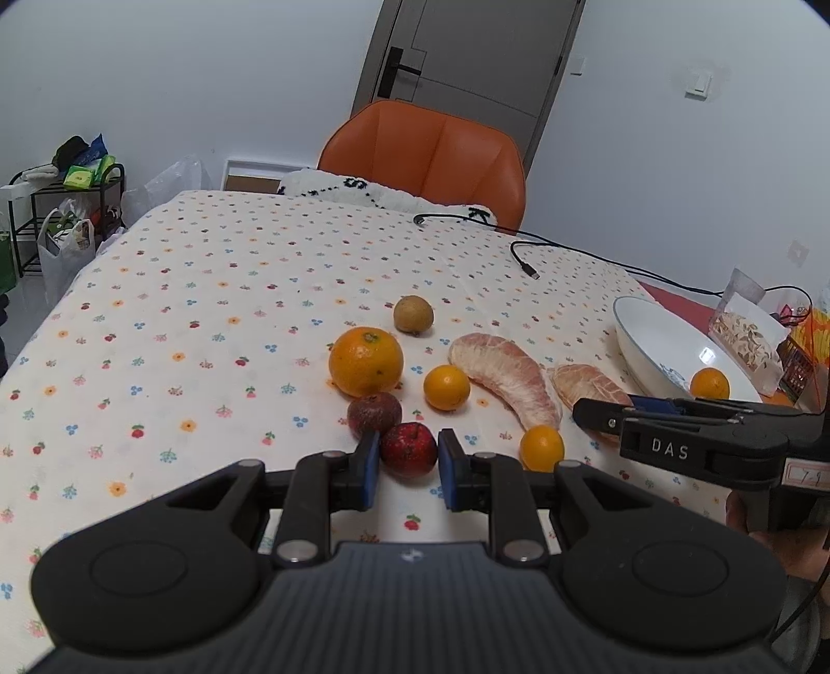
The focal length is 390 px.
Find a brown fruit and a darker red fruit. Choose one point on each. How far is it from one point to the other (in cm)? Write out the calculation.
Brown fruit: pixel (413, 312), depth: about 25.9 cm
Darker red fruit: pixel (375, 412), depth: about 16.6 cm
Difference across the image: about 5.4 cm
Depth difference = 25.9 - 16.6 = 9.3 cm
Straight-line distance = sqrt(difference across the image^2 + depth difference^2) = sqrt(5.4^2 + 9.3^2) = 10.8 cm
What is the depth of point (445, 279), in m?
0.36
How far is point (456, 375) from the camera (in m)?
0.21
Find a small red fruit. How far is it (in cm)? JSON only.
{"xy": [407, 448], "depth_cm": 15.1}
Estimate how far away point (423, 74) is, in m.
1.34
